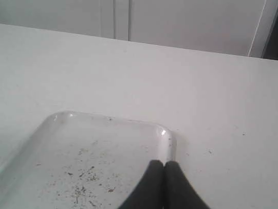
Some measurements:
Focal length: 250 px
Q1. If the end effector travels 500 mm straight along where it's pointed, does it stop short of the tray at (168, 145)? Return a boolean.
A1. False

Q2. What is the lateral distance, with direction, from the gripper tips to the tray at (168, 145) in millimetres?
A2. Probably 10 mm right.

